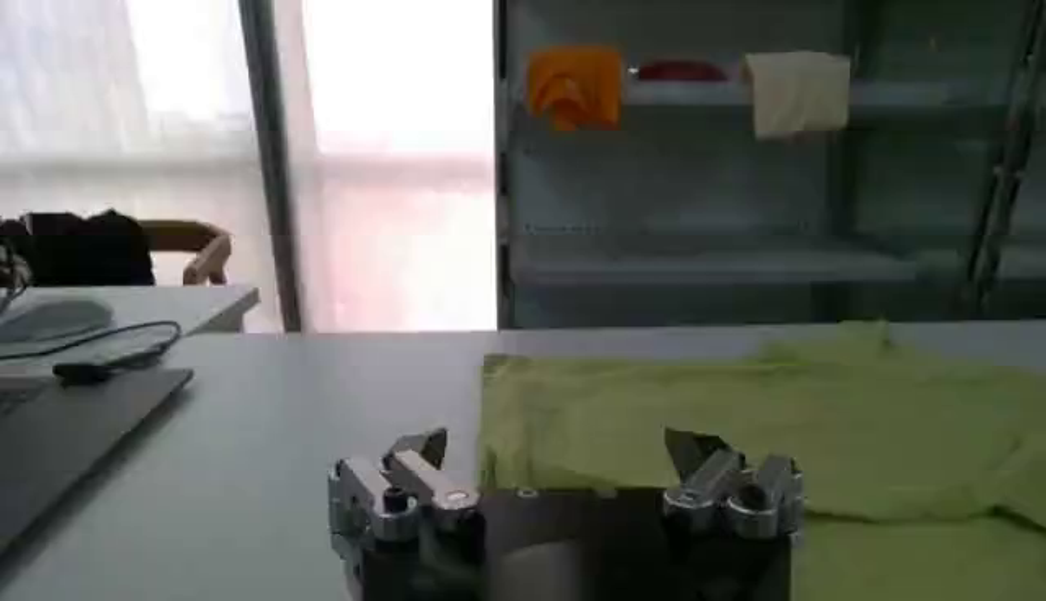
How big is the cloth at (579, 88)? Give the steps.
Real size: about 17.6 cm
Opposite edges: (528, 88), (620, 88)
Size in the image = 620 - 528 = 92 px
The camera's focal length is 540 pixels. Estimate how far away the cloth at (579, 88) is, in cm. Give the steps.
Distance from the camera = focal length * real size / size in the image = 540 * 17.6 / 92 = 103.3 cm
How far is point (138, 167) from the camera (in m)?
1.648
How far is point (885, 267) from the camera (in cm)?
118.0
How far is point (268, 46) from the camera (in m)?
1.542
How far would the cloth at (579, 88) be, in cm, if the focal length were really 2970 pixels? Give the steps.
Distance from the camera = focal length * real size / size in the image = 2970 * 17.6 / 92 = 568.2 cm
